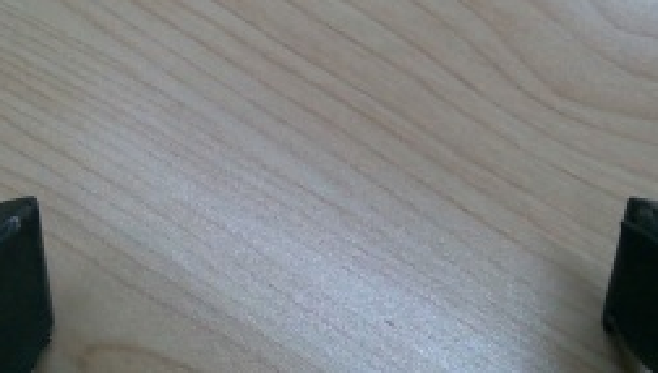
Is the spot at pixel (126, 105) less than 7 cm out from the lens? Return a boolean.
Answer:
False
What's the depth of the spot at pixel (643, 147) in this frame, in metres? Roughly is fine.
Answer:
0.12 m.
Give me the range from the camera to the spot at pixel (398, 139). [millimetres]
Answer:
116 mm.
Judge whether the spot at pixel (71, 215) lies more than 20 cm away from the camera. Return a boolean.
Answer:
False
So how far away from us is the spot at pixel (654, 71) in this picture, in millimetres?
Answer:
128 mm.
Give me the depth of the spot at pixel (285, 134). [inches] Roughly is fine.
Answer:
5 in.
